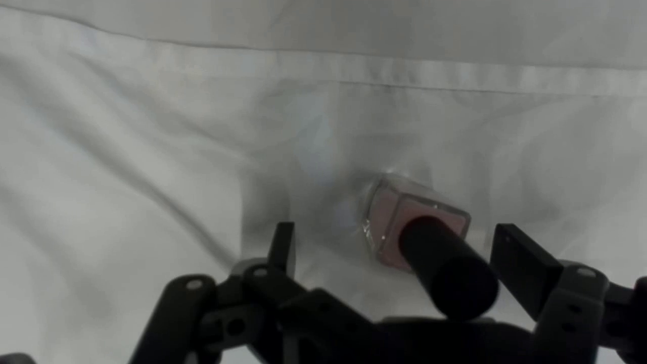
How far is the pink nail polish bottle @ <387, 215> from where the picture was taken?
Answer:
It's roughly 13.3 cm from the lens.
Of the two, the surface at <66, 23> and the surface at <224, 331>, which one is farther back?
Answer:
The surface at <66, 23> is the more distant one.
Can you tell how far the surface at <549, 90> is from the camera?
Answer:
The camera is 16.0 cm from the surface at <549, 90>.
